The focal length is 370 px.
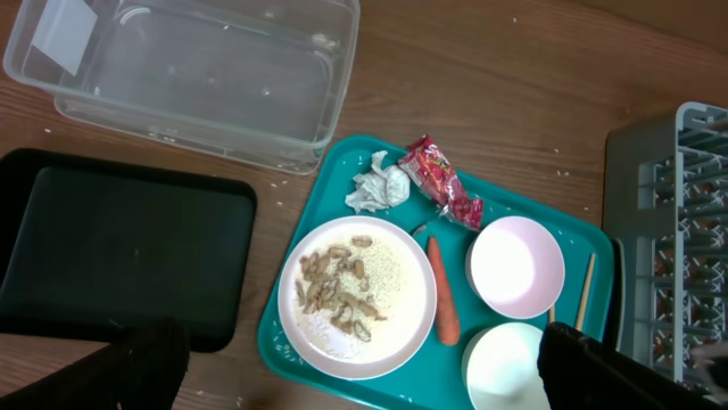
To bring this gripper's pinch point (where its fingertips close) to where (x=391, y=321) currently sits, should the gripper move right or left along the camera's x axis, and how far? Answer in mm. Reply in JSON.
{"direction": "right", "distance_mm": 33}

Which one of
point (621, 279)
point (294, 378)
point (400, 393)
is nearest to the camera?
point (294, 378)

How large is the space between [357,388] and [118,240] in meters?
0.323

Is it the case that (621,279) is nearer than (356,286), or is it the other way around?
(356,286)

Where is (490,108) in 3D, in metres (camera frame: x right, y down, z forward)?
(0.178, -0.138, 0.524)

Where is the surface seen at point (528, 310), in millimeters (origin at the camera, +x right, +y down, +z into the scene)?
(196, 125, 442)

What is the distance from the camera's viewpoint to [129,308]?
0.409 m

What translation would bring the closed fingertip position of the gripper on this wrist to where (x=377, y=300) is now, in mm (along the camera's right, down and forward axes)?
(15, 78, 345)

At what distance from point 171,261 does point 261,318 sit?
0.402ft

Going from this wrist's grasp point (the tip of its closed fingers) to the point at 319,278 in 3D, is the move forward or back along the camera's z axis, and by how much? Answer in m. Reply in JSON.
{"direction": "forward", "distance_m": 0.338}

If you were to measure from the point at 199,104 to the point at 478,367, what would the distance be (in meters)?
0.469

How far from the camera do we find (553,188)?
1.694ft

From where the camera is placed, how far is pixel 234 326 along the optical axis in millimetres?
422

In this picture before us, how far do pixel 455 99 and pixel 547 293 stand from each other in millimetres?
282

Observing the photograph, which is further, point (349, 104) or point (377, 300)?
point (349, 104)

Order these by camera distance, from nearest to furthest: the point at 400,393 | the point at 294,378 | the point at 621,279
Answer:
1. the point at 294,378
2. the point at 400,393
3. the point at 621,279

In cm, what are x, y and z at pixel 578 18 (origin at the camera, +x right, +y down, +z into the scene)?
(33.5, -29.4, 57.4)

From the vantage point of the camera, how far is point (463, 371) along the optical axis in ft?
1.407

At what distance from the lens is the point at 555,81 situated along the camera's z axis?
0.548 m

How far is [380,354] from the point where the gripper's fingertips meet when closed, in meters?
0.369

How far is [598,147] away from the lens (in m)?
0.539

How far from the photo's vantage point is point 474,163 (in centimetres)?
50.6

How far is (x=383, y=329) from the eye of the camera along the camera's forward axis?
0.441 metres

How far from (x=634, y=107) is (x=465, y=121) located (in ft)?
0.913

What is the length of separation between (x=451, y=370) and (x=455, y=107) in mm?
346

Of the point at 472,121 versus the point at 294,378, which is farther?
the point at 472,121

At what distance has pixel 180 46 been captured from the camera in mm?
468
